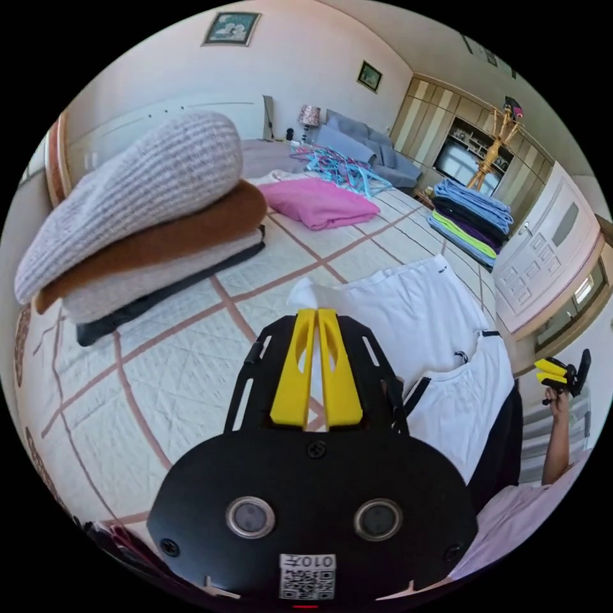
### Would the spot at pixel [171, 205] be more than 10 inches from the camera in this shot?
No.

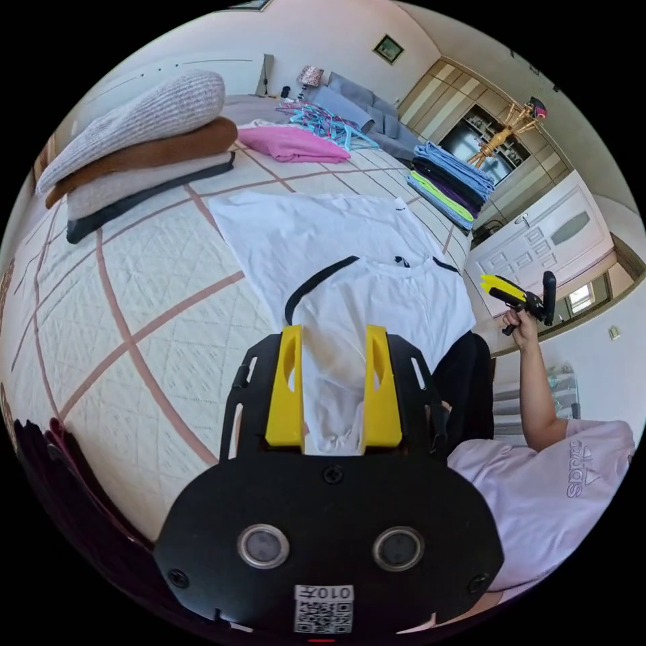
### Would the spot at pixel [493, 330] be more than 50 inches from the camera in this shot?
Yes.

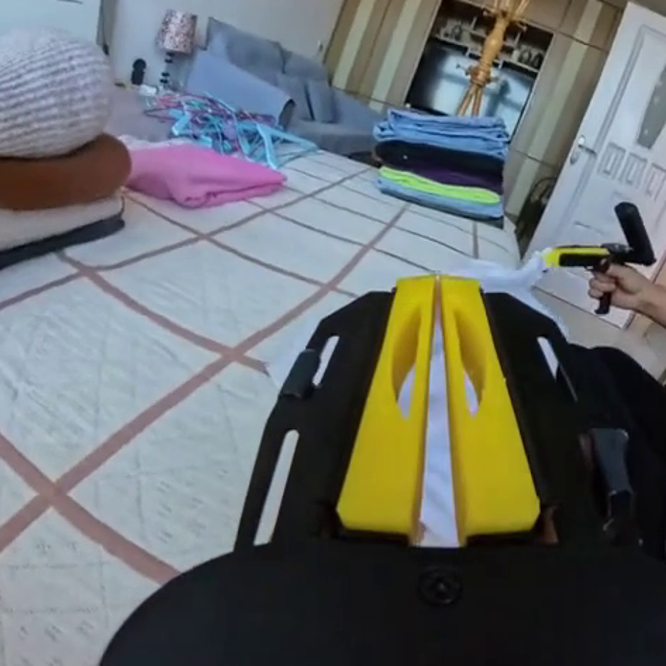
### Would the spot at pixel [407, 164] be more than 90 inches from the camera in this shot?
No.

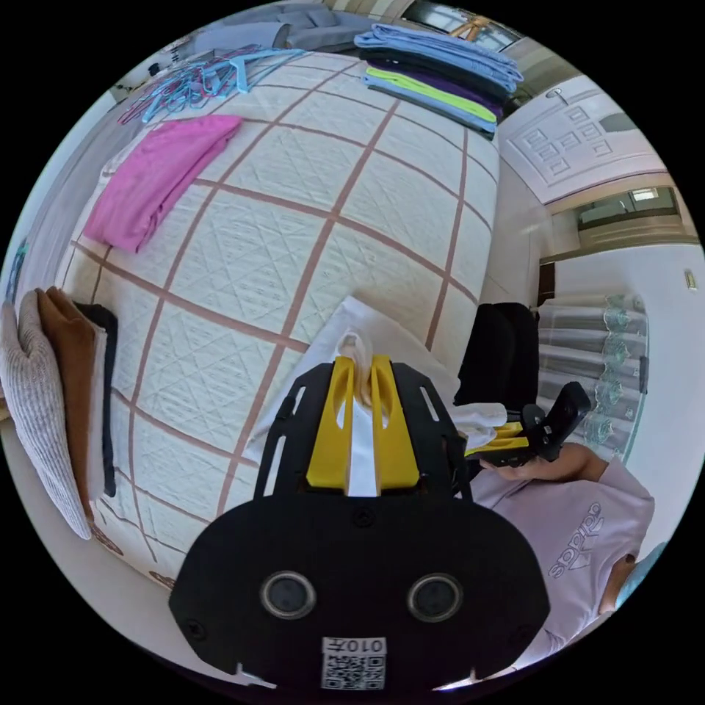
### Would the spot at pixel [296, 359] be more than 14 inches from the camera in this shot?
No.

